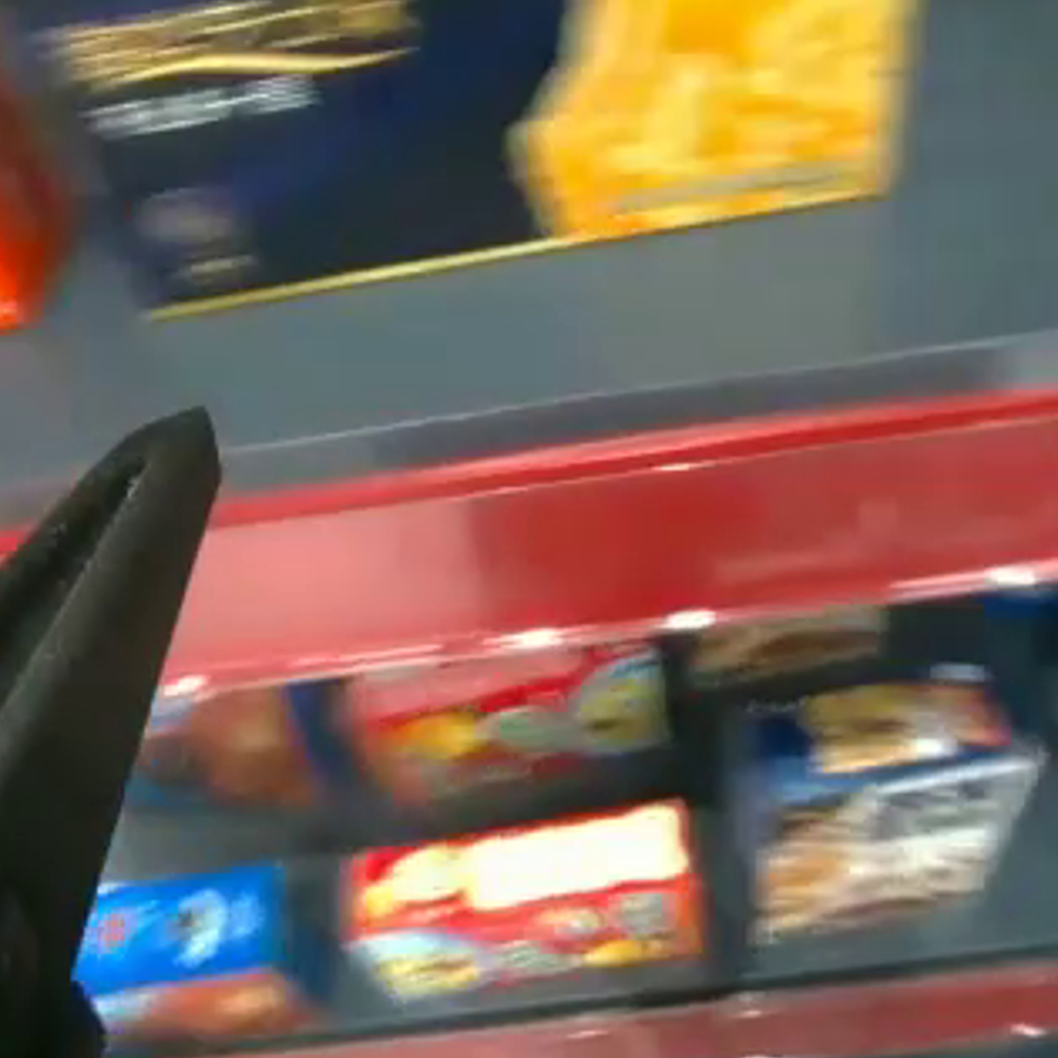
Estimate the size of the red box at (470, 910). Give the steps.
Actual size ≈ 14.6 cm
Endpoints: (348, 929), (693, 877)
Size in the image = √((693 − 348)² + (929 − 877)²) = 349 px
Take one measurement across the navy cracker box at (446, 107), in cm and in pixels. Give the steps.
Actual size ≈ 15.1 cm
Endpoints: (75, 107), (895, 107)
Size in the image = 895 − 75 = 820 px
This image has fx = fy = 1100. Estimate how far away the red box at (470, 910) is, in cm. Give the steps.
Distance = focal length × actual size ÷ size in the image = 1100 × 14.6 ÷ 349 = 46.0 cm
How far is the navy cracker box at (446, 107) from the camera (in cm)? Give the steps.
Distance = focal length × actual size ÷ size in the image = 1100 × 15.1 ÷ 820 = 20.3 cm
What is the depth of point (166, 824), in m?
0.57
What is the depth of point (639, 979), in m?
0.50
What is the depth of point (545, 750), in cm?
55.3
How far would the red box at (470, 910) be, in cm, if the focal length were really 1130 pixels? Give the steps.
Distance = focal length × actual size ÷ size in the image = 1130 × 14.6 ÷ 349 = 47.3 cm
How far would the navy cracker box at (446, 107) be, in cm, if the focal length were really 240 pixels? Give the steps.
Distance = focal length × actual size ÷ size in the image = 240 × 15.1 ÷ 820 = 4.4 cm
